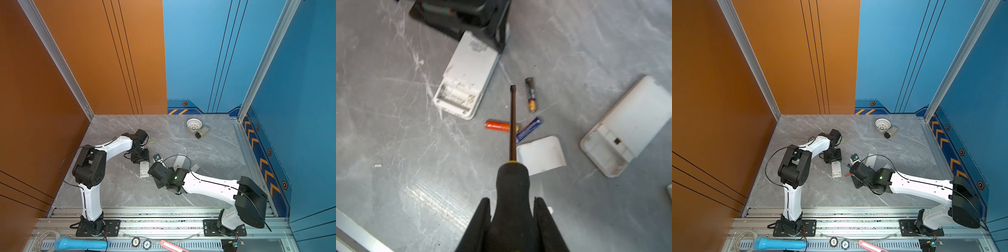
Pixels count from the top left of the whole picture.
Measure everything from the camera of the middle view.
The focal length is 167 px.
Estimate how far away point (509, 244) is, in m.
0.06
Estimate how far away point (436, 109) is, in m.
0.23
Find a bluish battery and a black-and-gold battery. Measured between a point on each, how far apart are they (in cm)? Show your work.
Bluish battery: pixel (528, 128), depth ~ 21.6 cm
Black-and-gold battery: pixel (531, 94), depth ~ 22.5 cm
Gap across the image ~ 4.2 cm
Depth gap = 22.5 - 21.6 = 0.9 cm
Total distance = sqrt(gap across the image**2 + depth gap**2) = sqrt(4.2**2 + 0.9**2) = 4.3 cm
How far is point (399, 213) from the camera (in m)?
0.20
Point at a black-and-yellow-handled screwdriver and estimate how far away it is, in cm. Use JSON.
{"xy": [511, 188], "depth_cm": 8.5}
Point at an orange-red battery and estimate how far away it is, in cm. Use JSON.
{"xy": [498, 126], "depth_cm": 21.5}
